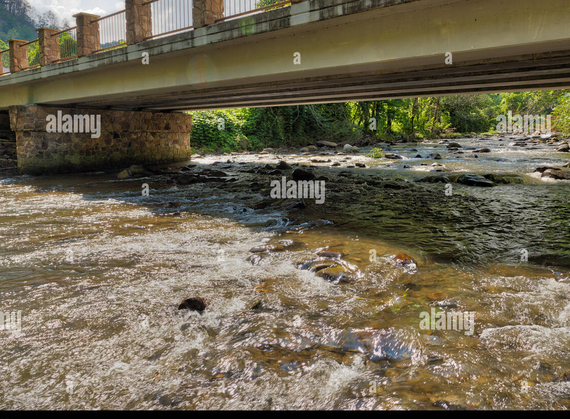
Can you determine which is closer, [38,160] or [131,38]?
[131,38]

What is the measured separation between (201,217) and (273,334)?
5559 mm

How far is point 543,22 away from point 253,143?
80.1 ft

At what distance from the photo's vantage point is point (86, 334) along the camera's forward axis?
144 inches

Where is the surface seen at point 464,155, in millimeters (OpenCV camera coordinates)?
(9477, -2857, 21323)

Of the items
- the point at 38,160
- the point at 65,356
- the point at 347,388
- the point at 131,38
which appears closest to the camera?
the point at 347,388

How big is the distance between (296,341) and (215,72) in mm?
8723

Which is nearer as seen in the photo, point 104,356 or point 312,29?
point 104,356

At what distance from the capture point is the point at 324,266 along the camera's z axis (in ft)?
17.1

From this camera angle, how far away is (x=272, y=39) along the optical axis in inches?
364

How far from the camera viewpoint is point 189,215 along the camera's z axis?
9093 millimetres

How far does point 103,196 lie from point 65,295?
26.0 ft

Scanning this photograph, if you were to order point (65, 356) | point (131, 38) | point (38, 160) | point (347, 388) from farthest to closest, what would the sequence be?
1. point (38, 160)
2. point (131, 38)
3. point (65, 356)
4. point (347, 388)

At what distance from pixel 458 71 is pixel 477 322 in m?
8.12

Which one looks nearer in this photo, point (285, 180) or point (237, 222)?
point (237, 222)

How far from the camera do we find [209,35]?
31.6 feet

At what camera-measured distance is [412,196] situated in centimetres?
1059

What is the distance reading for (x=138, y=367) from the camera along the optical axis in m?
3.14

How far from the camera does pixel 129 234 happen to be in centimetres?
733

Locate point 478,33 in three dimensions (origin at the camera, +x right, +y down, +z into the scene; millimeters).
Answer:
(3041, -2773, 6356)

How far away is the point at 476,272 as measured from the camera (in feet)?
16.3

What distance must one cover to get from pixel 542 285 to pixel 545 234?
2693 mm
